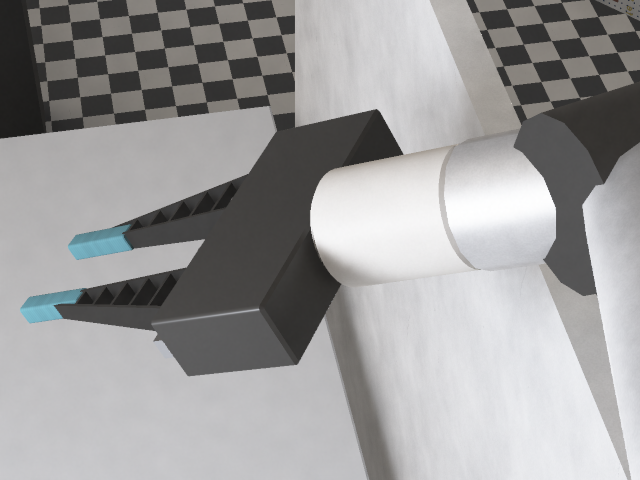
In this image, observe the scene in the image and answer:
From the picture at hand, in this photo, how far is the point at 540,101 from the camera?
2.289m

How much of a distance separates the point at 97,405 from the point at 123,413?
0.87 inches

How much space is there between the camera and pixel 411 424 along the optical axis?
3.296 feet

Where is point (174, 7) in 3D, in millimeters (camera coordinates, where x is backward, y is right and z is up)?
(-2449, -249, 398)

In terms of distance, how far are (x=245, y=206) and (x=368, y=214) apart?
7.9 centimetres

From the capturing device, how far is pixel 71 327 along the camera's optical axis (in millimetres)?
1157

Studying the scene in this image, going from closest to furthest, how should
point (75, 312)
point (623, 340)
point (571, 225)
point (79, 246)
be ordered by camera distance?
point (623, 340), point (571, 225), point (75, 312), point (79, 246)

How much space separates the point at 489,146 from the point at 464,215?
1.09 inches

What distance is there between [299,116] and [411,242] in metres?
0.816

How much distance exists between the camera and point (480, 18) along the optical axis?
2.437 meters

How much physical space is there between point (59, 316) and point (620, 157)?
0.963ft

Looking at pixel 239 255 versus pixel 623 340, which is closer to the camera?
pixel 623 340

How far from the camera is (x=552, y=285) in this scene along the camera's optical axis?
2.106ft

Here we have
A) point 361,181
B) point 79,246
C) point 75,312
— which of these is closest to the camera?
point 361,181

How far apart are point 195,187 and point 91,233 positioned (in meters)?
0.576

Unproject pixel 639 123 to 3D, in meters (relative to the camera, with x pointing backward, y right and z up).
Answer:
(-0.483, 0.108, 0.039)

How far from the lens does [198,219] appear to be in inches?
25.62

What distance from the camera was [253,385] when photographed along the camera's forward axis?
3.668 feet

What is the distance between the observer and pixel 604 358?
61.3cm

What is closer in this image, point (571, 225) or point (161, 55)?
point (571, 225)

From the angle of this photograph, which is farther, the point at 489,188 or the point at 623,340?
the point at 489,188

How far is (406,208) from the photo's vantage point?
54.3cm

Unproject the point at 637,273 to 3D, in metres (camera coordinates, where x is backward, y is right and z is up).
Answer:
(-0.405, 0.090, -0.009)
